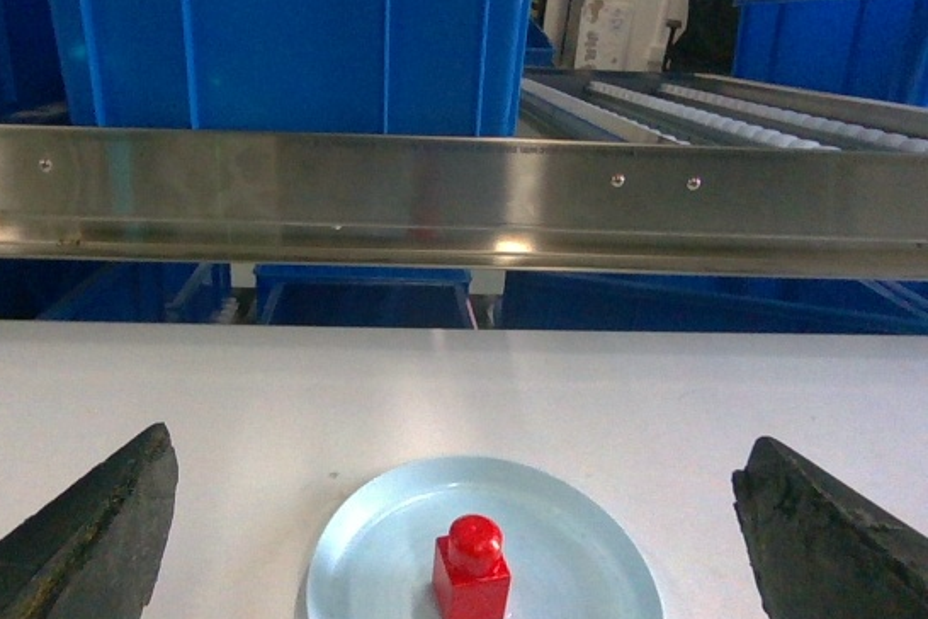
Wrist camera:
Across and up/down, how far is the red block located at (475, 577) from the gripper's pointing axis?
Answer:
It's 26 millimetres to the right and 215 millimetres down.
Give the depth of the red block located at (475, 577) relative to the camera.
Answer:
Roughly 333 millimetres from the viewpoint.
